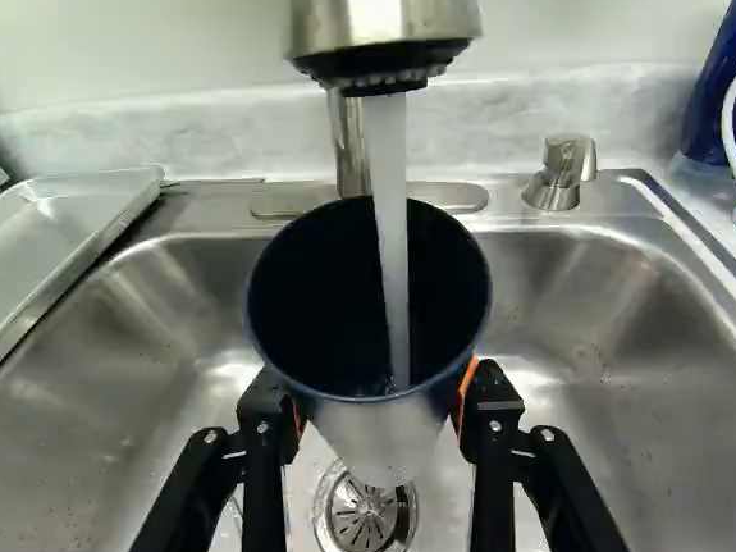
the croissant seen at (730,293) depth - Croissant not found.
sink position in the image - (123,359)
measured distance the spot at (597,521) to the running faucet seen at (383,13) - 0.145 m.
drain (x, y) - (361,518)
